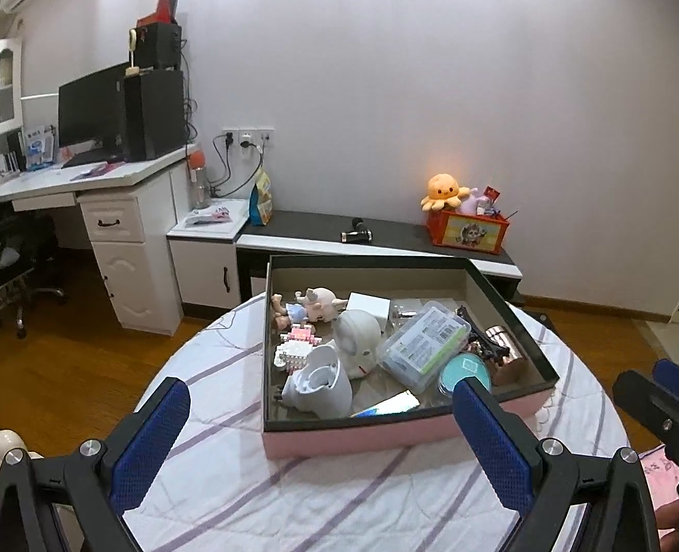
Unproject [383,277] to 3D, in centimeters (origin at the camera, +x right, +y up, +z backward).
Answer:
(6.0, -0.2, -42.8)

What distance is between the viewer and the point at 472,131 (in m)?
1.242

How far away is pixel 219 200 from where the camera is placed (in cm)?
139.5

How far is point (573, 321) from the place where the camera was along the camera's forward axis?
1.622 meters

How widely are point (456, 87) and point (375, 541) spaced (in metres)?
1.482

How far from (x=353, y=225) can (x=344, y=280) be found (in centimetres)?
95.8

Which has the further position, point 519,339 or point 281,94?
point 281,94

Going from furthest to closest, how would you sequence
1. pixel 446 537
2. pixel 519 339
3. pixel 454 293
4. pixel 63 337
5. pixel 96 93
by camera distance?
pixel 63 337, pixel 96 93, pixel 454 293, pixel 519 339, pixel 446 537

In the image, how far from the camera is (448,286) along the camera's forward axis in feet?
1.462

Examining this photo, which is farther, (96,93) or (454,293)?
(96,93)

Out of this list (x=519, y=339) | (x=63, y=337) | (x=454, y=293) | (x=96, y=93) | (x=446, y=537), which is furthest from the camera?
(x=63, y=337)

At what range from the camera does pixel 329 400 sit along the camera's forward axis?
238 mm

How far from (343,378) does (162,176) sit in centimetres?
115.0

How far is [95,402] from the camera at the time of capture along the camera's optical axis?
88.9 cm

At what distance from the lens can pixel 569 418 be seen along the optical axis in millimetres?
268

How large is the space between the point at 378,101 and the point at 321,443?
132.5 cm

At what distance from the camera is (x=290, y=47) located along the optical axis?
107.9 centimetres

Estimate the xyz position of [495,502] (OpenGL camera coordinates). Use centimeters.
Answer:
(14.0, -19.3, -19.9)

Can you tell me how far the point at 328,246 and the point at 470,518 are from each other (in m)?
1.073

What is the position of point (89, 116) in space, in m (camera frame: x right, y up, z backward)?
(-1.189, 0.798, -1.035)

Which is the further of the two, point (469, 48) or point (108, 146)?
point (108, 146)

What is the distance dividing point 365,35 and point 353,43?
6.1 cm

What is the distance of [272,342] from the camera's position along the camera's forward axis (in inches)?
13.05
